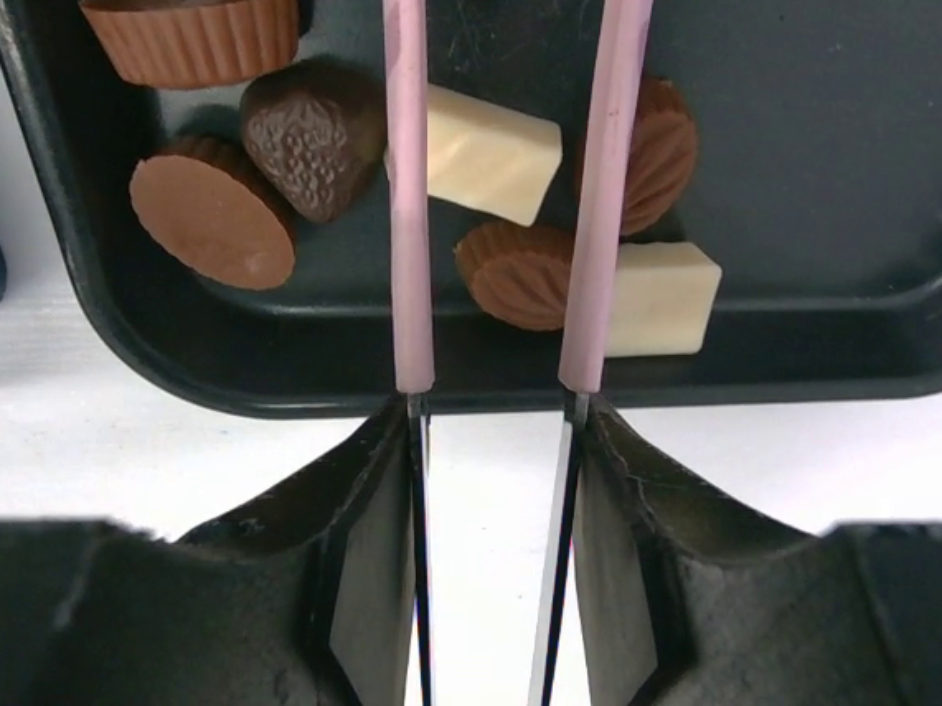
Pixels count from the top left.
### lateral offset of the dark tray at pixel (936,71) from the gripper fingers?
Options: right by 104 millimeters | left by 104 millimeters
right by 104 millimeters

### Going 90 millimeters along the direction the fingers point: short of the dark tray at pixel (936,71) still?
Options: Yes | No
No

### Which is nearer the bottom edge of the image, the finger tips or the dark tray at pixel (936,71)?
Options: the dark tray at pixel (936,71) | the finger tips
the finger tips

